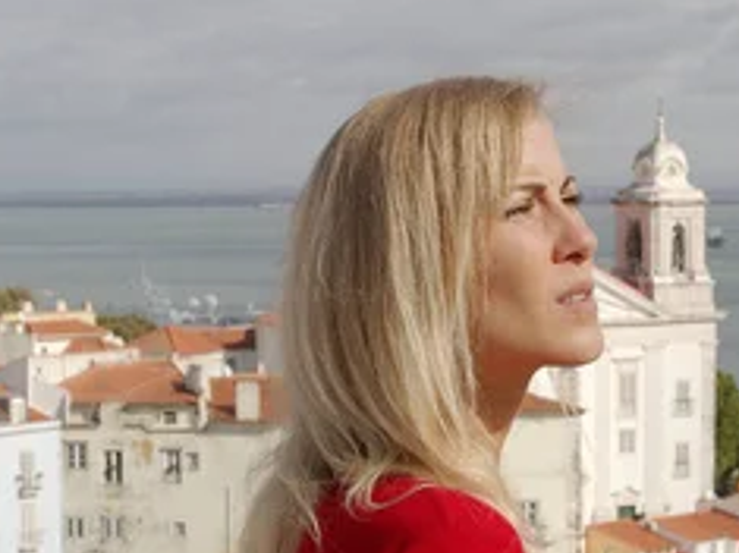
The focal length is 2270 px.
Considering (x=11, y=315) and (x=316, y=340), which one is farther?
(x=11, y=315)

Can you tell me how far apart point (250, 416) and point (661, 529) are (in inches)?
272

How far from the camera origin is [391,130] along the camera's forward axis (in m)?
1.86

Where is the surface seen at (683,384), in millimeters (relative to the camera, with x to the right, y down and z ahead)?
(6603, 2281, 47725)

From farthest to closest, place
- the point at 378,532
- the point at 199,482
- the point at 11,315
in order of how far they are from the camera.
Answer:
the point at 11,315, the point at 199,482, the point at 378,532

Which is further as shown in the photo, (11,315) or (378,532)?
(11,315)

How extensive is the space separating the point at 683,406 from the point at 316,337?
46558mm

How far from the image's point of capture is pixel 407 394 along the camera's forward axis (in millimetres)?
1783

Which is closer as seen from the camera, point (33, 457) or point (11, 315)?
point (33, 457)

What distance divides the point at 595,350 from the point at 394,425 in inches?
10.9

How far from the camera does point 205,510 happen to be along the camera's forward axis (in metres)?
33.1

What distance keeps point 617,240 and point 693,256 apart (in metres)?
3.25

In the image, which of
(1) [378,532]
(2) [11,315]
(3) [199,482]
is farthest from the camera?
(2) [11,315]

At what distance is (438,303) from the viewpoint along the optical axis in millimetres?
1797

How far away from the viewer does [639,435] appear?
47.4 meters

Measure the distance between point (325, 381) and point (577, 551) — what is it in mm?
30941

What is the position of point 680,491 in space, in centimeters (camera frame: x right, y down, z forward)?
(659, 456, 4798)

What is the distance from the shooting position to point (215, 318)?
2915 inches

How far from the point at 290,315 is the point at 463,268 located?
156 millimetres

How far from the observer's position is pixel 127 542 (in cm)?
3371

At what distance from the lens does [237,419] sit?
32972 millimetres

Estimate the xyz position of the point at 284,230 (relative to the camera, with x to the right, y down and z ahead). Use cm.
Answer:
(-7, -4, 198)

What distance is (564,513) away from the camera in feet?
108
